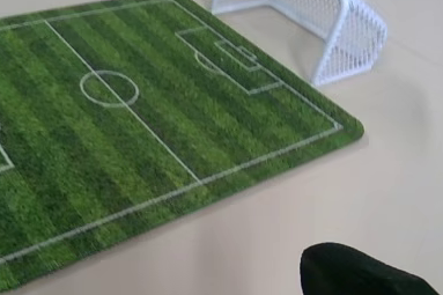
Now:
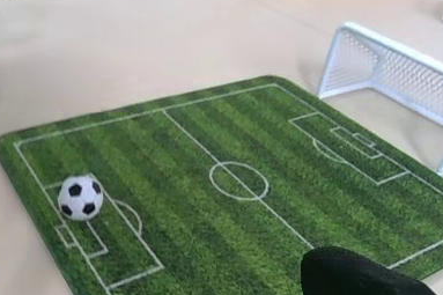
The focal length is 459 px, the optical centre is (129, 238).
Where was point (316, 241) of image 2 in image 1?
[173, 143]
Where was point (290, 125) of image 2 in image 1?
[176, 38]
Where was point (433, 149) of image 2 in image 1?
[311, 62]
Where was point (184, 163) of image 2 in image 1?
[56, 71]
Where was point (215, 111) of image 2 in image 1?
[101, 23]
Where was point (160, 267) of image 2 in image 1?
[9, 166]
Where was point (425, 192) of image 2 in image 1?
[292, 101]
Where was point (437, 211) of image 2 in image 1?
[300, 118]
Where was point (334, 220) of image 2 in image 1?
[197, 125]
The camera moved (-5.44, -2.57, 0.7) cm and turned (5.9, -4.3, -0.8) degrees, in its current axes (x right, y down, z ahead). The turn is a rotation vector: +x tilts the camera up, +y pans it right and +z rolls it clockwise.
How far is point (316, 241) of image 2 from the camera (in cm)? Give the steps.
Match in image 1: (173, 143)
Lens distortion: small
Corrected for the turn = (173, 143) rotated by (-5.9, 4.3, 0.8) degrees = (208, 192)
Shift in x = 208 - 316 = -108 px
Pixels from centre = 208 - 129 = 79 px
Depth = (focal length × move right - pixels from centre × move ahead) / shift = (459 × (-5.44) - 79 × 0.7) / (-108) = (-2496.96 - 55.3) / (-108) = -2552.26 / (-108) = 23.6 cm
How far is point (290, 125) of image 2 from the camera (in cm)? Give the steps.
Match in image 1: (176, 38)
Lens distortion: small
Corrected for the turn = (176, 38) rotated by (-5.9, 4.3, 0.8) degrees = (211, 91)
Shift in x = 211 - 290 = -79 px
Pixels from centre = 211 - 129 = 82 px
Depth = (focal length × move right - pixels from centre × move ahead) / shift = (459 × (-5.44) - 82 × 0.7) / (-79) = (-2496.96 - 57.4) / (-79) = -2554.36 / (-79) = 32.3 cm
